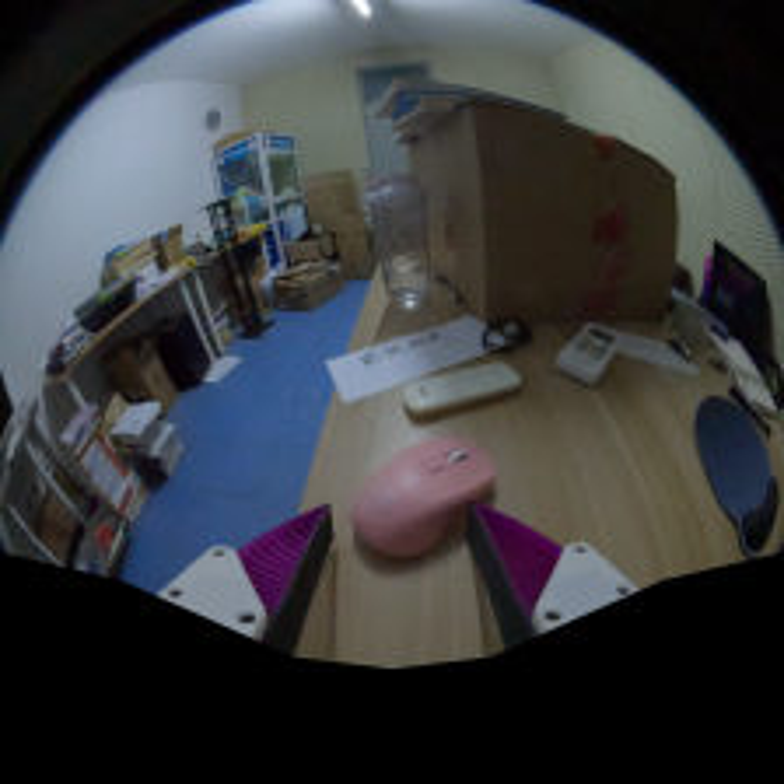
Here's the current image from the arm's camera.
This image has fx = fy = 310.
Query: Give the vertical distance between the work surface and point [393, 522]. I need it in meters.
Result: 0.029
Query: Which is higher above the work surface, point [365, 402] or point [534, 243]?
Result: point [534, 243]
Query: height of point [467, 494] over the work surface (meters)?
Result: 0.027
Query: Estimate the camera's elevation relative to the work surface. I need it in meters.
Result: 0.202
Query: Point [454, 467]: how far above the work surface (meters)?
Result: 0.031
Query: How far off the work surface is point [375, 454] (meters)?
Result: 0.000
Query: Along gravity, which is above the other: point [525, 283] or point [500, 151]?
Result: point [500, 151]
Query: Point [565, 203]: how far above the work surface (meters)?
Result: 0.181
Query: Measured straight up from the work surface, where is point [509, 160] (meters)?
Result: 0.231
